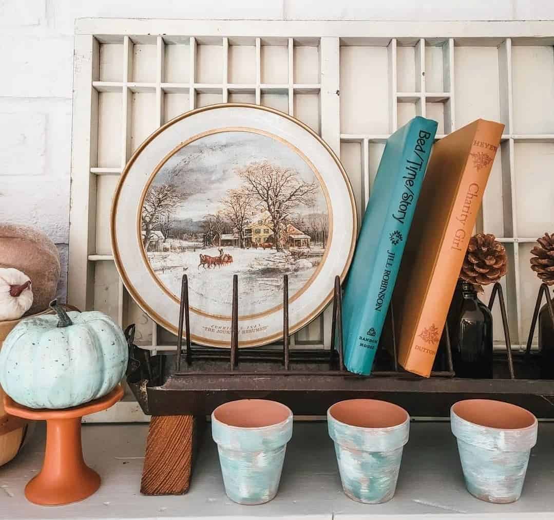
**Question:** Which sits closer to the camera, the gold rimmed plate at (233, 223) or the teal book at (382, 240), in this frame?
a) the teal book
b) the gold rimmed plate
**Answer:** a

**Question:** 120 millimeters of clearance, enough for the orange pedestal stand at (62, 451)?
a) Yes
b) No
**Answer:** a

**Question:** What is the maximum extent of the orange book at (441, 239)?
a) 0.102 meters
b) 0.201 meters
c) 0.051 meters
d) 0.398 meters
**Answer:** b

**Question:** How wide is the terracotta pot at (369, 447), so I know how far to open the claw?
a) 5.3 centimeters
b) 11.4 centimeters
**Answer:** a

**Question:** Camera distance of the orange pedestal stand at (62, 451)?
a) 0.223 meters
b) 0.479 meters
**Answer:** b

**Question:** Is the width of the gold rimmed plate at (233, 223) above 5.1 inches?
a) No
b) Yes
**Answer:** b

